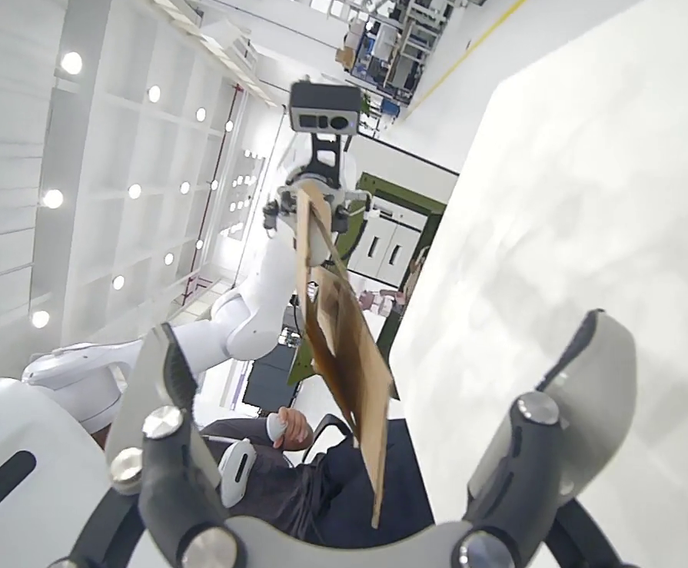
depth from camera for the bench near (653, 221)
A rough figure will do. Write numbers in words.
twenty-five centimetres
How far is the surface at (44, 57) beyond the surface at (378, 188) as seen from the camera? A rough figure will do. Write numbers in words.
two hundred eighty-six centimetres
how far between the surface at (116, 103) and the bench near (653, 221)
A rough figure will do. Write numbers in words.
six hundred three centimetres
Tell me by how much the surface at (116, 103) is farther from the camera than the surface at (576, 100). A rough figure will do. Write numbers in words.
four hundred forty-four centimetres
What's the distance to the surface at (501, 522) from the camera position? A rough figure will do. Write numbers in words.
six centimetres
I'd like to know the distance between the surface at (189, 92) and the surface at (501, 522). A rough figure will do. Write numbers in words.
seven hundred thirty centimetres
What's the range from the camera to the surface at (127, 105)? A rough figure will do. Write numbers in words.
five hundred centimetres
